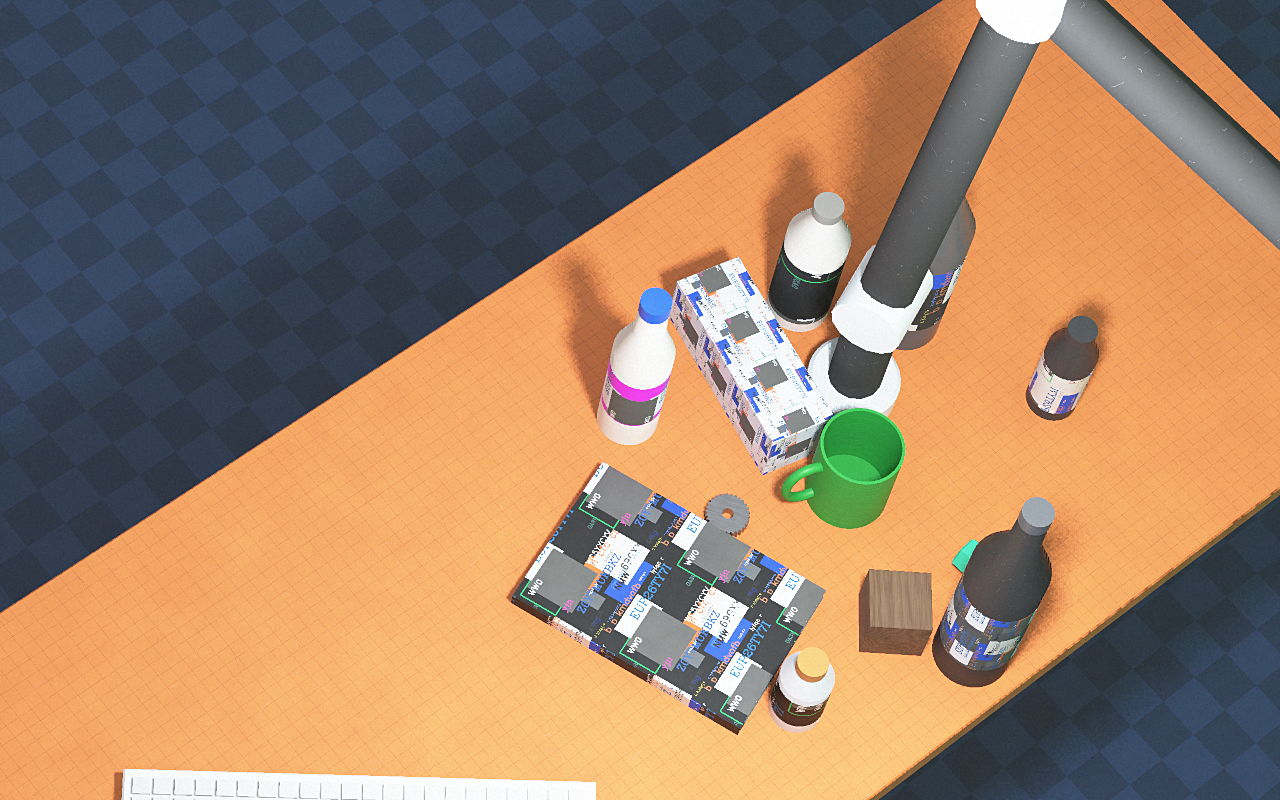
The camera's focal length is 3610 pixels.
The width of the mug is 12 centimetres.
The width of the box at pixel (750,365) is 9 centimetres.
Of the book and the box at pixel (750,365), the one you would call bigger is the book.
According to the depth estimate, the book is 344 centimetres from the camera.
